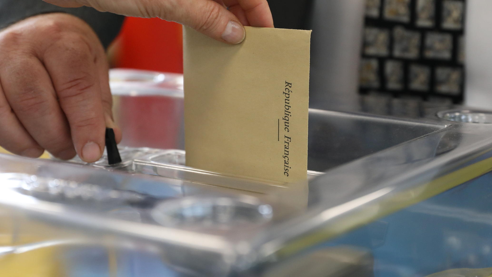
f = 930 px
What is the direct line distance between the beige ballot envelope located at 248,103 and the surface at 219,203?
It comes to 14.7 cm.
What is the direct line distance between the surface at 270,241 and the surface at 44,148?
It comes to 33.8 cm.
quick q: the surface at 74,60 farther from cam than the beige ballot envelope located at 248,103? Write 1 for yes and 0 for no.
1
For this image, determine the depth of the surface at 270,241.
Close to 49.1 cm.
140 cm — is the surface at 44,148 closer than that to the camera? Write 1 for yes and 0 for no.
1
